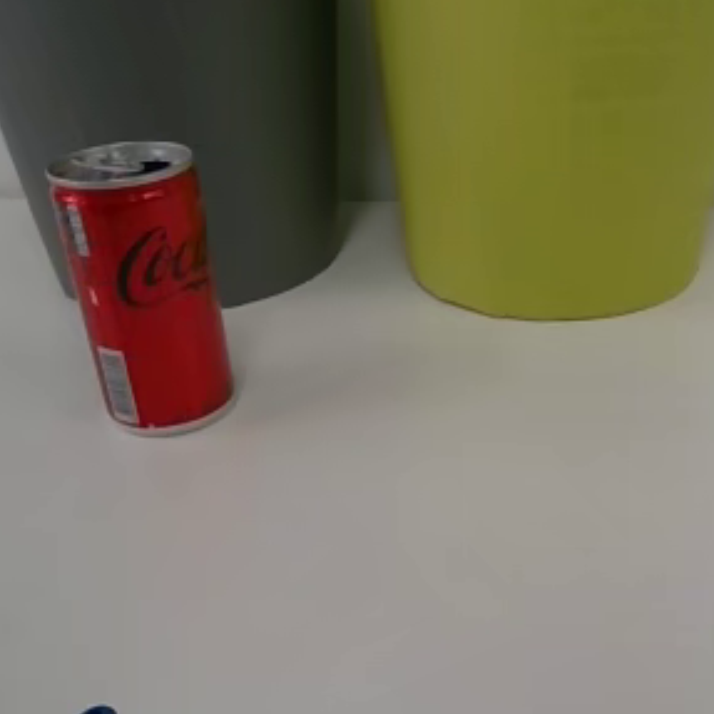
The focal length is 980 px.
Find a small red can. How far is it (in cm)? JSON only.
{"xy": [140, 284], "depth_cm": 35.5}
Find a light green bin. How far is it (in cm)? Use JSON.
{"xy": [568, 18], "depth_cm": 39.3}
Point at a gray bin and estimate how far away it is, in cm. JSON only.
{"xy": [153, 18], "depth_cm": 41.3}
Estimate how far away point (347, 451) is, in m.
0.380
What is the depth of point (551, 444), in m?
0.382
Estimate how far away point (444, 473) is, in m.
0.367
